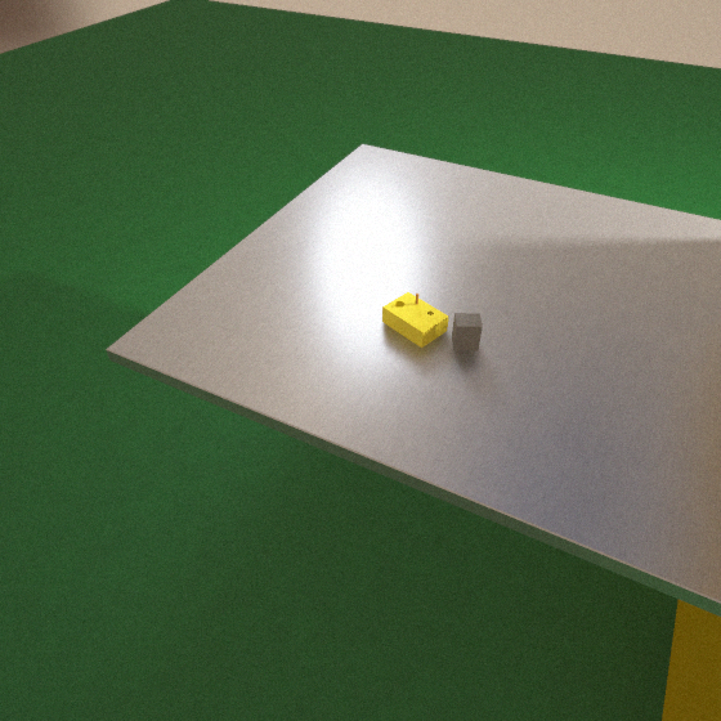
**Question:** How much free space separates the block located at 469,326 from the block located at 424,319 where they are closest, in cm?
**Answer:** 1.5 centimeters

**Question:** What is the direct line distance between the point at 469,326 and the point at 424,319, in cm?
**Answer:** 8.5 centimeters

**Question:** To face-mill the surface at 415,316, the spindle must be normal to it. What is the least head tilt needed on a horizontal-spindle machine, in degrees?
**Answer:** 90 degrees

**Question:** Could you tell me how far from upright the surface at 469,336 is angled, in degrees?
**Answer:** 0 degrees

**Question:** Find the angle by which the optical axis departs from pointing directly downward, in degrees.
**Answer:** 47 degrees

